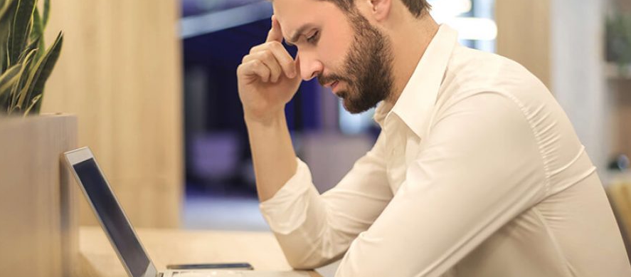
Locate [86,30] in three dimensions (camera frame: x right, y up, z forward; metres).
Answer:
(-1.19, 0.56, 4.01)

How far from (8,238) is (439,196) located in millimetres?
611

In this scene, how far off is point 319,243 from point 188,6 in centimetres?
859

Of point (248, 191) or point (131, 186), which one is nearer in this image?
point (131, 186)

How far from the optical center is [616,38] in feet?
14.1

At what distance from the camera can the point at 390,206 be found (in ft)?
3.76

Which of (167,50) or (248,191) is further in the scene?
(248,191)

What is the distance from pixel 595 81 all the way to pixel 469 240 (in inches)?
138

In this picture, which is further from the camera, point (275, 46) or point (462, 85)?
point (275, 46)

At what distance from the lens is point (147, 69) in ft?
13.6

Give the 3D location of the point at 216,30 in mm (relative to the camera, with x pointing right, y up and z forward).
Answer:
(-1269, 1379, 9885)

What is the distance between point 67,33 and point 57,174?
314 cm

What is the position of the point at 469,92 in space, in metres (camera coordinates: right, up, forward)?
(0.24, 0.07, 1.19)

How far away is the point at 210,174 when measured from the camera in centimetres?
985

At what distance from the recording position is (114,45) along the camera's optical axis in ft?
13.4

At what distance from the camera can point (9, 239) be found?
72 cm

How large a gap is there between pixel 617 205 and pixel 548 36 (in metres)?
0.96

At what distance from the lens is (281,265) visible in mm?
1593

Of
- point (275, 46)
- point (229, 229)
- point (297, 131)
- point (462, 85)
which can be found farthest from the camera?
point (297, 131)

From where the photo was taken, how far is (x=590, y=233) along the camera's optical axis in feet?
4.14

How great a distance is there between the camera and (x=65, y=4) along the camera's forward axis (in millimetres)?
3965

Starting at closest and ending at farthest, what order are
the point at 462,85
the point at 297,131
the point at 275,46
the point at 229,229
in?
the point at 462,85 < the point at 275,46 < the point at 229,229 < the point at 297,131

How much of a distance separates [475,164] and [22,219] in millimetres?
640
